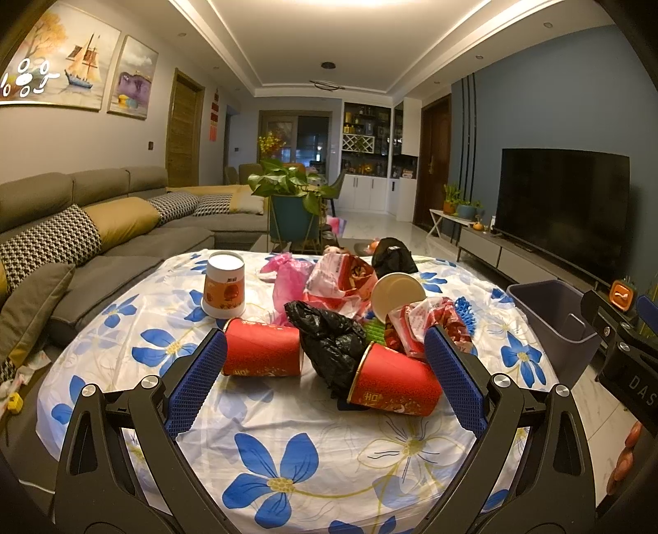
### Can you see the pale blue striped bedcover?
no

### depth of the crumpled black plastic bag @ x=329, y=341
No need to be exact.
approximately 24 centimetres

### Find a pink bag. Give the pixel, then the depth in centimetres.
x=288, y=275, 34 centimetres

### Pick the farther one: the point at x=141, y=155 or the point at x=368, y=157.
the point at x=368, y=157

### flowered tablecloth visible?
yes

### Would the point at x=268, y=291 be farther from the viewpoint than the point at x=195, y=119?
no

